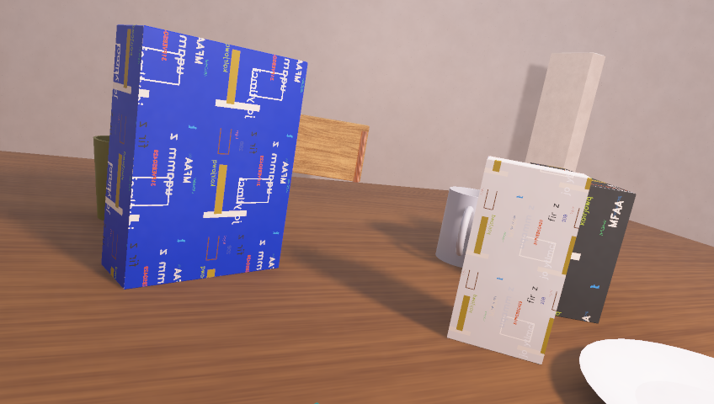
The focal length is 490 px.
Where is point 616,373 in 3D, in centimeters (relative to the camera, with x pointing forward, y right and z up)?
(42.5, 22.6, -14.9)

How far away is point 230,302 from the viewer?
45.5cm

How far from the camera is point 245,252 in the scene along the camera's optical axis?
524 millimetres

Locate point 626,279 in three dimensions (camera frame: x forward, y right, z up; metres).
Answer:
(0.771, 0.426, -0.122)

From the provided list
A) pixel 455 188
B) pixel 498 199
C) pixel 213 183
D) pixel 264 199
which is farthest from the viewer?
pixel 455 188

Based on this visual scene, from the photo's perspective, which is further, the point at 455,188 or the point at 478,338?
the point at 455,188

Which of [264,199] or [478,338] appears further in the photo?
[264,199]

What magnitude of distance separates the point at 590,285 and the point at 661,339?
0.097 metres

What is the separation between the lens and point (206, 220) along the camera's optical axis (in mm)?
482

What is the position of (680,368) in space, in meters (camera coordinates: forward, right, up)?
(0.456, 0.303, -0.156)

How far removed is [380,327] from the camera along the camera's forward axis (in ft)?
1.499

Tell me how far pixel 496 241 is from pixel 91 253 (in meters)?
0.411

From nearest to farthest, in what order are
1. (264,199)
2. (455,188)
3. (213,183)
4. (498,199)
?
(498,199) → (213,183) → (264,199) → (455,188)

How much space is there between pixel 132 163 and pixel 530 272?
1.179 feet

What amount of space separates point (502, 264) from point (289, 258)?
27.0cm

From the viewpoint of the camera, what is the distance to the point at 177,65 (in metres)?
0.423

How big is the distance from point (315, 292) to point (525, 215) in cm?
22.6

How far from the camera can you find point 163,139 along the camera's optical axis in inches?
17.01

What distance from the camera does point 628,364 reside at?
44.6 cm

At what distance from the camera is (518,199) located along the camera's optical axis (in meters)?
0.422

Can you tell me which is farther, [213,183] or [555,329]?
[555,329]

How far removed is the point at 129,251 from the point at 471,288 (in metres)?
0.311

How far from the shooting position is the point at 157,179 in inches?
17.24
